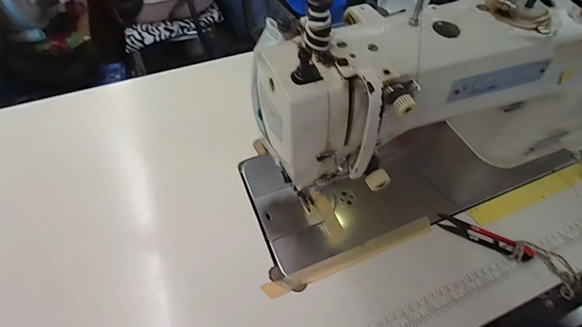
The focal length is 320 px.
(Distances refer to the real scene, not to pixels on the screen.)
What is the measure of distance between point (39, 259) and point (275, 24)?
0.466 m

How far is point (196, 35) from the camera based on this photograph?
3.979ft

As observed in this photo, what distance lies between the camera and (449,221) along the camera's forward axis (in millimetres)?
403

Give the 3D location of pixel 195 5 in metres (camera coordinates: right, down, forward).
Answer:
(-0.350, -0.580, 1.161)

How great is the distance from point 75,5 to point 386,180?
1.697 m

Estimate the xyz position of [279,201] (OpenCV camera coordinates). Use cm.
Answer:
(-1.4, 4.9, 40.9)

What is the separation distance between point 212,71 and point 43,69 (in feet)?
3.500

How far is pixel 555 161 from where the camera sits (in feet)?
1.561

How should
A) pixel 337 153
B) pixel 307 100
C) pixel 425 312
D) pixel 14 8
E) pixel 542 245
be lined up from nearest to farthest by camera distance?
pixel 307 100
pixel 337 153
pixel 425 312
pixel 542 245
pixel 14 8

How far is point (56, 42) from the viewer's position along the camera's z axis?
1.254 metres

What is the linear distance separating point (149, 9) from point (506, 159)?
1.215 meters

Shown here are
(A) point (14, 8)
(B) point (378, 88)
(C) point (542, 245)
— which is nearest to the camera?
(B) point (378, 88)

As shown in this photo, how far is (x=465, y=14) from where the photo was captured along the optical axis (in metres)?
0.268

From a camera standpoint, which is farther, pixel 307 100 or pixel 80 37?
pixel 80 37

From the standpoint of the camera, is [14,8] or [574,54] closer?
[574,54]

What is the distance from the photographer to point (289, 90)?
0.218 meters

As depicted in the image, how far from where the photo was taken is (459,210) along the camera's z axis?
41.2cm

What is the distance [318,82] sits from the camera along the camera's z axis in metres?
0.221

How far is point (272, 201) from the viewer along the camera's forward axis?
40.9 centimetres

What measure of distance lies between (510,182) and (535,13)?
10.48 inches

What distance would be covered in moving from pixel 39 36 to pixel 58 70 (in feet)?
1.023

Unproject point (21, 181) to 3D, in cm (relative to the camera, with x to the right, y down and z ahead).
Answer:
(-39.0, 2.6, 46.1)

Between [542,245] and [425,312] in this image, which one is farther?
[542,245]
